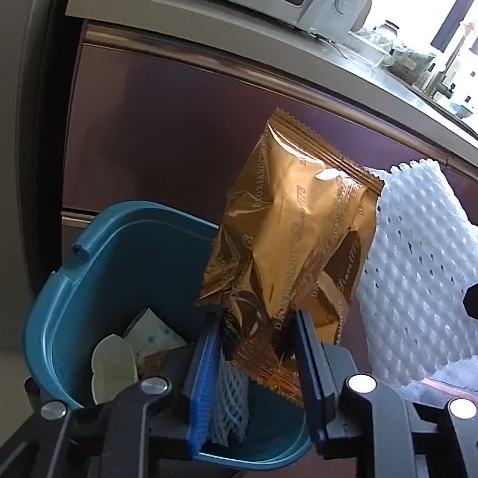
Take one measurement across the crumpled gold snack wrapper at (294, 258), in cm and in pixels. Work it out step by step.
Actual size ≈ 6.3 cm
Edge pixels: (218, 233), (358, 280)
Size in the image = √((358 - 218)² + (280 - 233)²) = 148 px
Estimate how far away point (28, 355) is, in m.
0.155
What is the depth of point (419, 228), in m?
0.175
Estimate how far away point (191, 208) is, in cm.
59.8
